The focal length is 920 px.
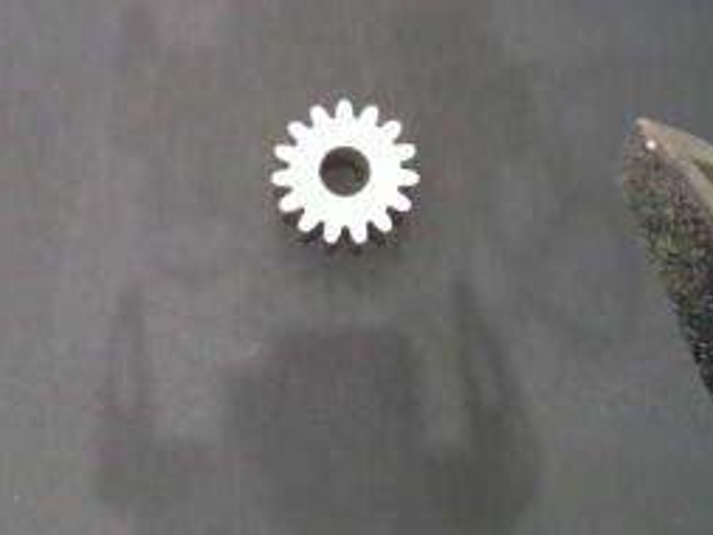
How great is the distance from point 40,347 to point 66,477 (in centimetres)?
4.1

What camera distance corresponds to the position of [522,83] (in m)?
0.303

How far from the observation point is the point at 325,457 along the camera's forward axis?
0.290m

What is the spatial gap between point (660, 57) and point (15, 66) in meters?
0.209

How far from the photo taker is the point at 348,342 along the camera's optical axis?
0.961 ft

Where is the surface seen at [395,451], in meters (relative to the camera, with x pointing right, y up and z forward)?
(0.010, -0.056, 0.292)

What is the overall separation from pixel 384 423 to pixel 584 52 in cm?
13.4

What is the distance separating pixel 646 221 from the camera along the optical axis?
132 mm

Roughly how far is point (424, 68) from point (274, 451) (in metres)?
0.131

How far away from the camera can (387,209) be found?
27.5 cm

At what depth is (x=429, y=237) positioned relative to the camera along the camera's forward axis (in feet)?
0.975

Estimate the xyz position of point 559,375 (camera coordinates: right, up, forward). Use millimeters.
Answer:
(59, -32, 297)

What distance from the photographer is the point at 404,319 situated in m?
0.295

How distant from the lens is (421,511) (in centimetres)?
29.1

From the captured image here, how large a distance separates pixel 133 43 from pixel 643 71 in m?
0.164

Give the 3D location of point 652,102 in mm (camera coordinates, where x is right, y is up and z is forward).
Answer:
(91, 53, 305)

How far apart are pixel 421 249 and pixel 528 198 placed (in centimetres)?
3.7

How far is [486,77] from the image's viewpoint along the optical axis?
0.302m
